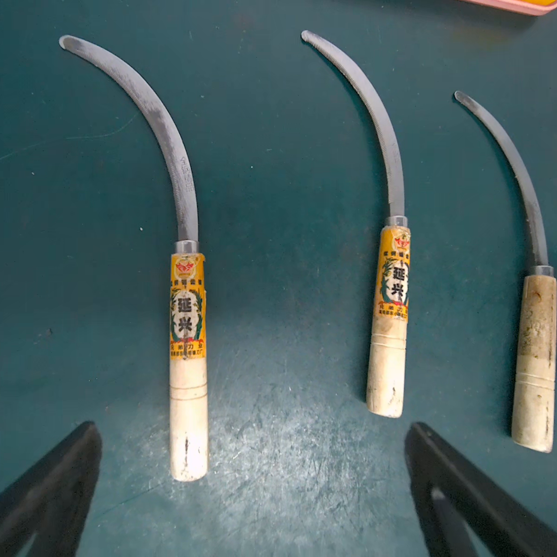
Q: which way does the small grey-bladed sickle at (121, 72) need to move to get to the handle at (536, 351)? left or right?
A: right
Q: If the grey blade at (335, 55) stays put, which way does the small grey-bladed sickle at (121, 72) go to reach it, right or left?
A: right
Q: If we drive the gripper forward 3.7 in, do the fingertips stop short of the point where they'd be even with the grey blade at (335, 55)?
A: yes
Q: For moving the small grey-bladed sickle at (121, 72) to the handle at (536, 351), state the direction in the image: up or down.
A: down
